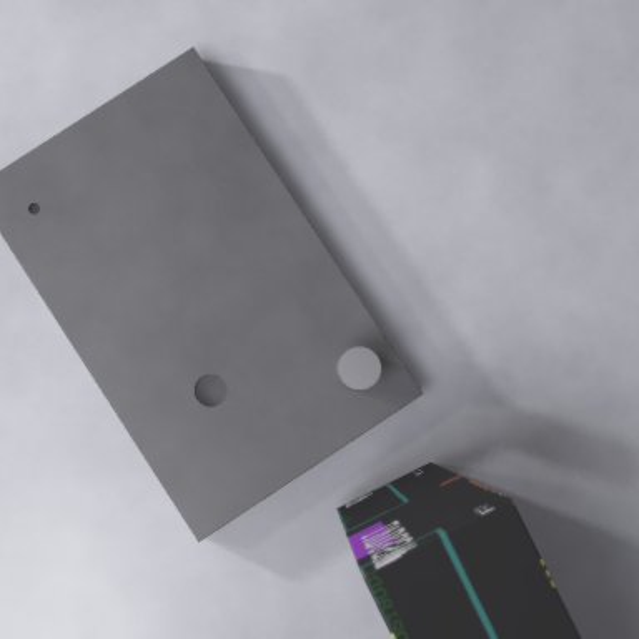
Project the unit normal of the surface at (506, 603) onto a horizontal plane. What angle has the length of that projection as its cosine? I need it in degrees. 90
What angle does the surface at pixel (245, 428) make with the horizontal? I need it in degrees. 0
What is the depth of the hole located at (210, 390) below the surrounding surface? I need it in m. 0.007
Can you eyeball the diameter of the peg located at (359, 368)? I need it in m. 0.020
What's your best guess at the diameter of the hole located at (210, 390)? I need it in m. 0.016
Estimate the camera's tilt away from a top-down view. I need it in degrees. 4
